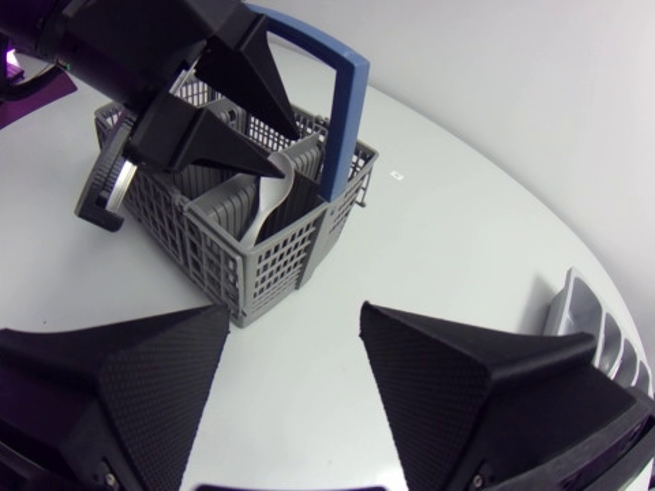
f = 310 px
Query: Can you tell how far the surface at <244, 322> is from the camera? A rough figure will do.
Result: 0.23m
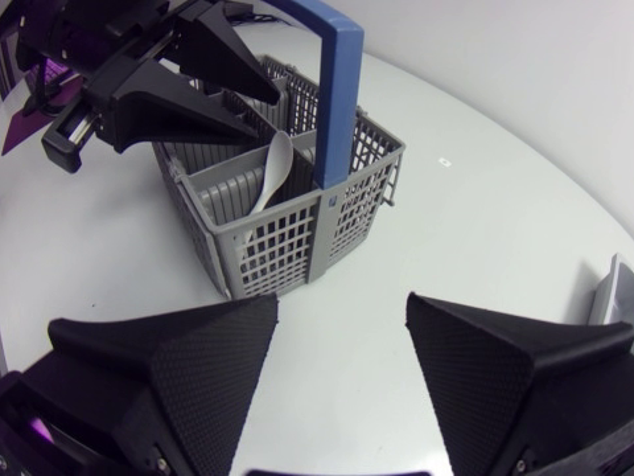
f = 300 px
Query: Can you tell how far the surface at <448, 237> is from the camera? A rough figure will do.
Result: 0.31m
